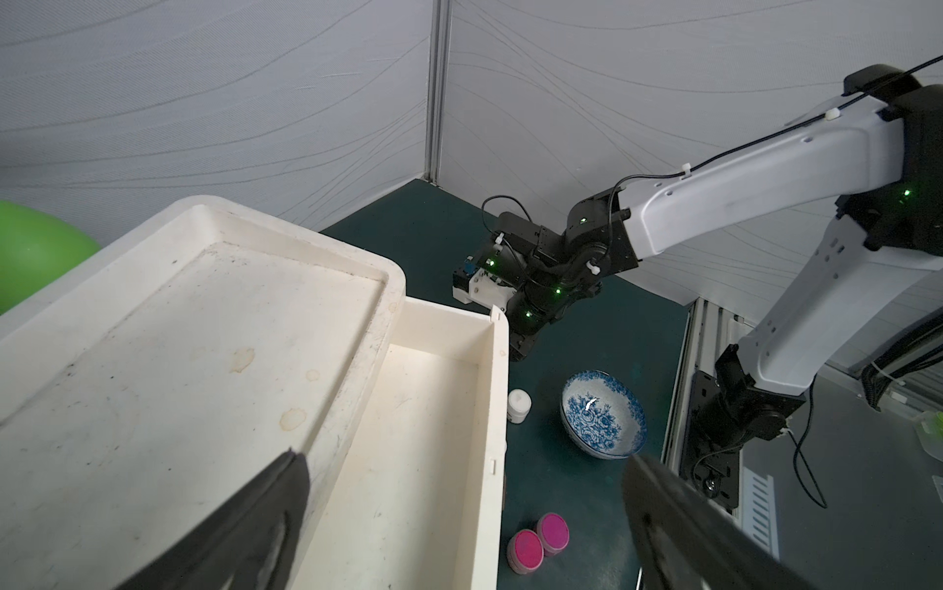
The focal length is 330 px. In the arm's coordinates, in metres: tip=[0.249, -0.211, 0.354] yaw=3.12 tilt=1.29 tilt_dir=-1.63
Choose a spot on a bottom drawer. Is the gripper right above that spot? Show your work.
Bottom drawer: at (407, 529)
Spot straight below the gripper: (441, 554)
Offset right in the picture ≈ -0.020 m
Offset up in the picture ≈ 0.027 m
Picture right, in the arm's axes = (cos(yaw), sin(yaw)) = (cos(3.12), sin(3.12)) = (-1.000, 0.022)
Picture up, in the arm's axes = (-sin(yaw), cos(yaw)) = (-0.022, -1.000)
Move = offset right × picture right + offset up × picture up = -0.020 × (-1.000, 0.022) + 0.027 × (-0.022, -1.000) = (0.019, -0.027) m
Target = tip + move = (0.249, -0.211) + (0.019, -0.027) = (0.268, -0.238) m
Distance to move = √(0.019² + (-0.027)²) = 0.033 m
Lined up (within 0.02 m)? 0.033 ≥ 0.02, so no
